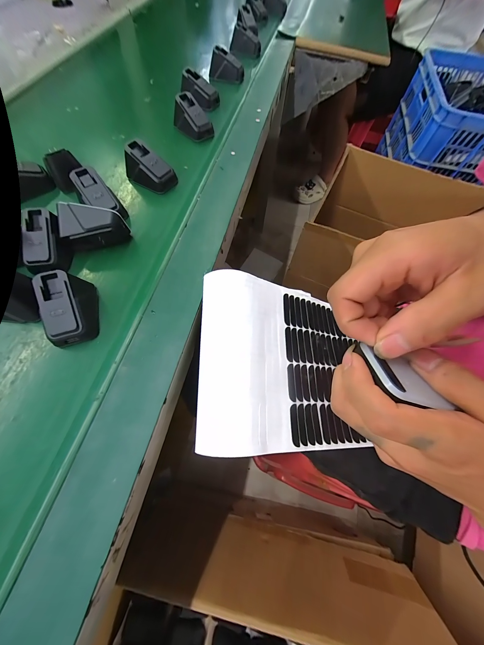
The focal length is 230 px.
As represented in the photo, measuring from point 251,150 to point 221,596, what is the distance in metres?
0.727

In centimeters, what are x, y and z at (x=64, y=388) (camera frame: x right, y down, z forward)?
(-16.5, 6.1, 21.7)

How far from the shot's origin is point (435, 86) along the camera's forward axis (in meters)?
0.593

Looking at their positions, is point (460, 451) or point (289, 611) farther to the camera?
point (289, 611)

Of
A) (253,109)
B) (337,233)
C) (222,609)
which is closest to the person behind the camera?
(222,609)

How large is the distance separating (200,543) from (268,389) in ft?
1.527

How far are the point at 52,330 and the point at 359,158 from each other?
0.778 metres

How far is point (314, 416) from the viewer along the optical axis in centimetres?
23.2

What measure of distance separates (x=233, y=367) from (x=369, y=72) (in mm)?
882

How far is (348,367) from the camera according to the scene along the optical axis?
143mm

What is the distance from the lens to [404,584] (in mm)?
460

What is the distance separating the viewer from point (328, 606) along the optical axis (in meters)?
0.394

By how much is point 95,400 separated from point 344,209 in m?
0.919

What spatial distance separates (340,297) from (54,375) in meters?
0.259

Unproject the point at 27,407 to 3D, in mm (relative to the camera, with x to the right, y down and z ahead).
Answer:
(-190, 75, 206)

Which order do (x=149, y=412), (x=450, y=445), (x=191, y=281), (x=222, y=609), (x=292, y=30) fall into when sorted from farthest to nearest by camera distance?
(x=292, y=30), (x=222, y=609), (x=191, y=281), (x=149, y=412), (x=450, y=445)

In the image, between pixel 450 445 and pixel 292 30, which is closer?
pixel 450 445

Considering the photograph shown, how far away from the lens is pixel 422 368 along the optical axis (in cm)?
15.0

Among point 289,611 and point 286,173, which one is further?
point 286,173

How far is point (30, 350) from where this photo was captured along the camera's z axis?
22.8cm

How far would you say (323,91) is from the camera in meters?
0.673

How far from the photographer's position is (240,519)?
543 millimetres

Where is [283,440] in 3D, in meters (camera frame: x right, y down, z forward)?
(0.038, 0.107, 0.211)
